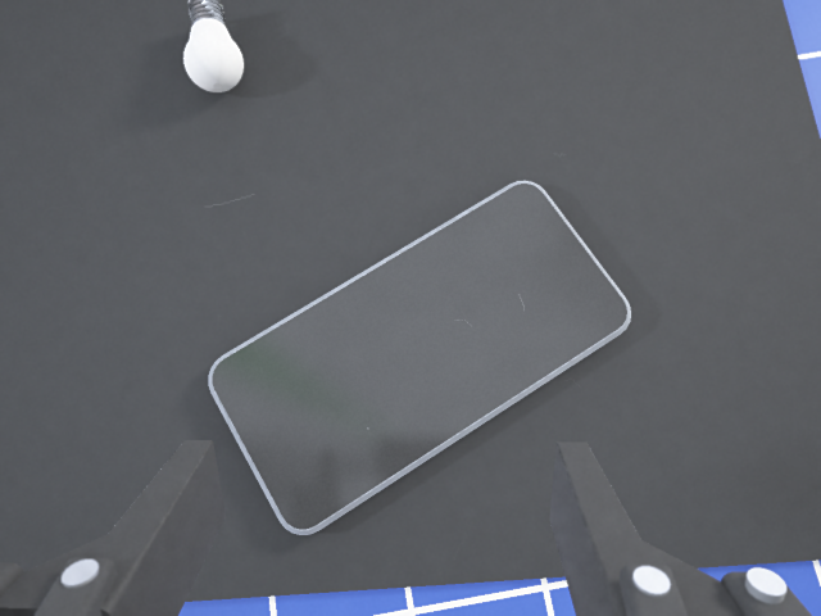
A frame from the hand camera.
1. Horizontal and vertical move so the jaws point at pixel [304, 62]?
I'd say 1.8 inches to the left and 3.3 inches up.
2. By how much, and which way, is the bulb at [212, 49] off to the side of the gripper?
It's 3.0 inches to the left.
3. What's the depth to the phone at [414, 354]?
8.0 inches, roughly.
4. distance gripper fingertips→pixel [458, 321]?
That's about 3.8 inches.
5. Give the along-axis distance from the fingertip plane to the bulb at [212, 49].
Around 5.6 inches to go.
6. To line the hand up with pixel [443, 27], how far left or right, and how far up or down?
Slide 0.5 inches to the right and 3.8 inches up.
